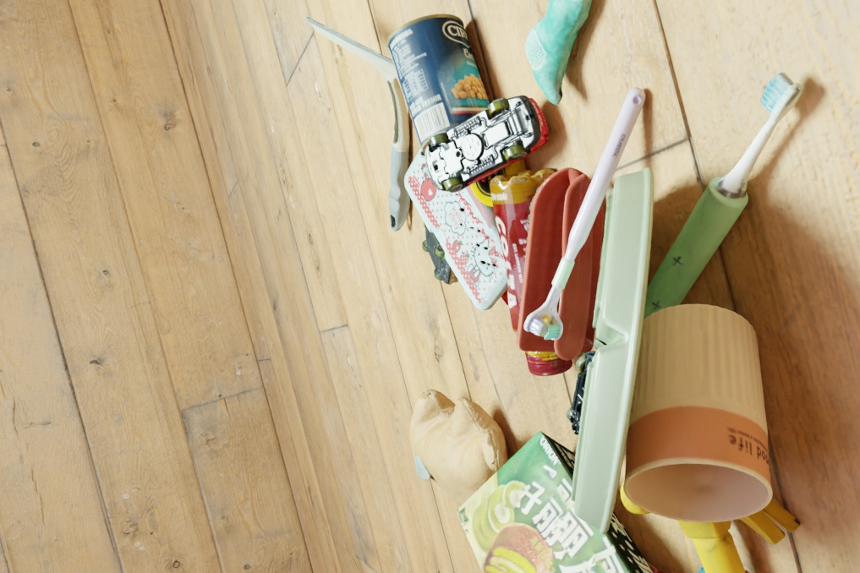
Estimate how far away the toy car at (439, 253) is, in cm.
87.0
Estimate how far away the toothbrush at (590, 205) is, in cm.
54.9
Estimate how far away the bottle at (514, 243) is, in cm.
66.7
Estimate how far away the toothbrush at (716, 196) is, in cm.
49.0
